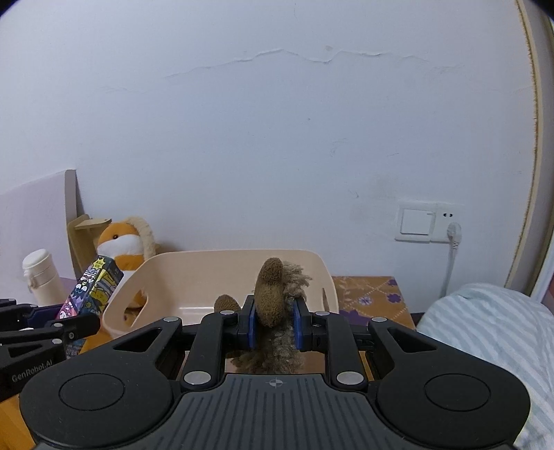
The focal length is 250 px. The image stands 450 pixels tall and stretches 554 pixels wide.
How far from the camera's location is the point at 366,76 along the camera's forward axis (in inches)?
15.03

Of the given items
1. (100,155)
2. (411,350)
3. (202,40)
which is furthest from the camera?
(100,155)

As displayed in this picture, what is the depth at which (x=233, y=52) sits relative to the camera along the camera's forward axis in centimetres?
39.1

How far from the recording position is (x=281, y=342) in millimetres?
122

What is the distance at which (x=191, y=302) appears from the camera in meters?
0.467

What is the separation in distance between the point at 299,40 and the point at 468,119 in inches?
14.60

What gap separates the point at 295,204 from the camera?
50.9 centimetres

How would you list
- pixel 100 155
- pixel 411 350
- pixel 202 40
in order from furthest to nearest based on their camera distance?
pixel 100 155 > pixel 202 40 > pixel 411 350

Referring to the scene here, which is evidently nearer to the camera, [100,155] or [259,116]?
[259,116]

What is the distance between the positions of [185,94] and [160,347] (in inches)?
20.23

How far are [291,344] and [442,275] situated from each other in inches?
22.29

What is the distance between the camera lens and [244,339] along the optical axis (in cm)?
9.3

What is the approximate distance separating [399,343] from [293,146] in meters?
0.439

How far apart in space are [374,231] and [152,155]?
50.2 centimetres

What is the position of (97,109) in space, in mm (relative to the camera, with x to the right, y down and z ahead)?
(-429, -326, 458)

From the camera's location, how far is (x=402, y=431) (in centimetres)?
3.7

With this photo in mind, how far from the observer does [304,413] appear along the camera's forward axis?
46 mm

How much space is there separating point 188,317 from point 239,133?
36.0 centimetres

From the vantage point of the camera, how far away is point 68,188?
1.693ft

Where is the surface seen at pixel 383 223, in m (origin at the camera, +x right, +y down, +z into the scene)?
(0.224, -0.041, 0.499)

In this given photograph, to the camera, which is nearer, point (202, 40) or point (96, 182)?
point (202, 40)

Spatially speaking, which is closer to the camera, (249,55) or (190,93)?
(249,55)

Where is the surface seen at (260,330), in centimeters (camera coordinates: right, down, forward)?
(-0.7, 4.3, 12.3)
